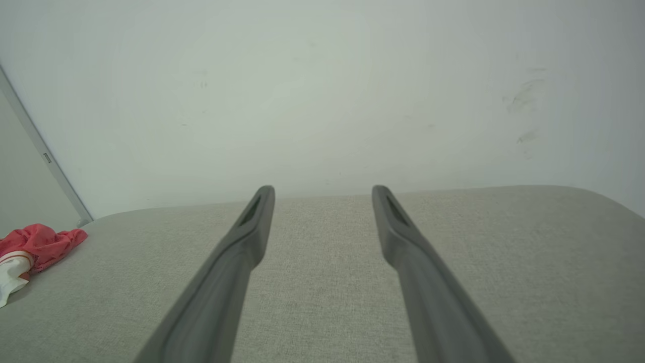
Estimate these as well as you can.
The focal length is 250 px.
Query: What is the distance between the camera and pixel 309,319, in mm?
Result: Its depth is about 245 mm.
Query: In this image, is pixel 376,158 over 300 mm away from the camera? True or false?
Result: true
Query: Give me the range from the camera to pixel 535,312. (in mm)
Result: About 213 mm from the camera.
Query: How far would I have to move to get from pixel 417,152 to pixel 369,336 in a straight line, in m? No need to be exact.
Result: Estimated: 0.47 m.
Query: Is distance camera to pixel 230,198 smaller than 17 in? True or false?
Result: false
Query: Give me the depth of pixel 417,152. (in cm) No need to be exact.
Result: 60 cm or so.
